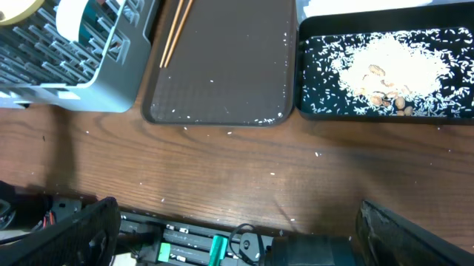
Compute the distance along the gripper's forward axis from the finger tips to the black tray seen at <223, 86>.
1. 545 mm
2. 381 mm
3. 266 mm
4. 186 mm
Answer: 2. 381 mm
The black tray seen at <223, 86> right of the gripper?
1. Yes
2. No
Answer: 2. No
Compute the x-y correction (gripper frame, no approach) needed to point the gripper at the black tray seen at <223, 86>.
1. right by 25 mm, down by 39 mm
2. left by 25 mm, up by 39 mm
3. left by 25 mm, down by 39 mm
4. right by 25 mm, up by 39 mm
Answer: 3. left by 25 mm, down by 39 mm
